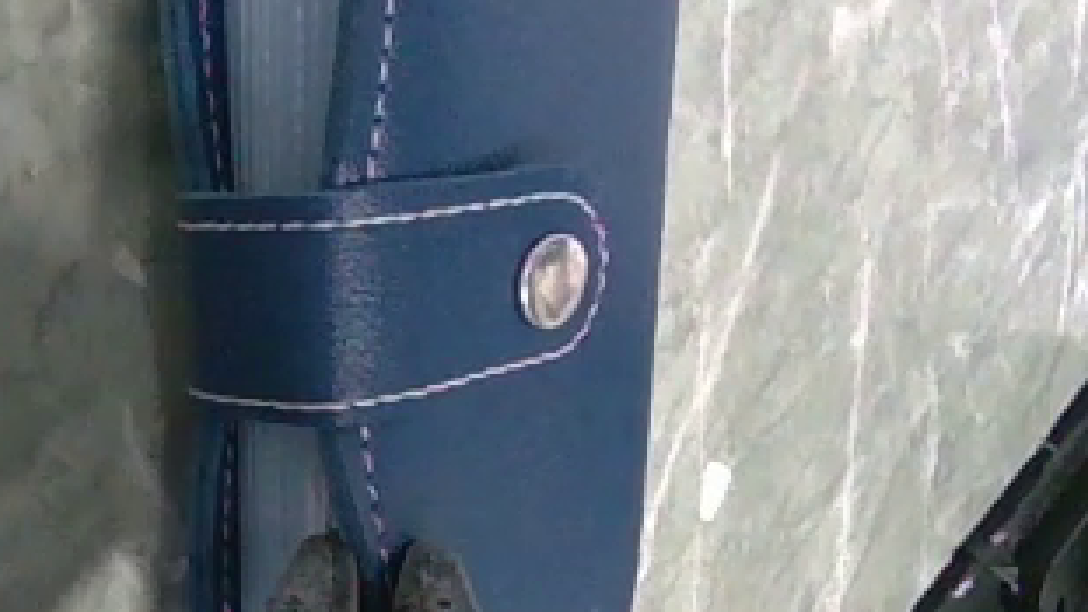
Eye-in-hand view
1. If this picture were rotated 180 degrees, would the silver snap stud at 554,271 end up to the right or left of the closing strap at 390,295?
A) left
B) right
A
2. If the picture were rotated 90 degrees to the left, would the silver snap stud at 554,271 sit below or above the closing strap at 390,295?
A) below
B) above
B
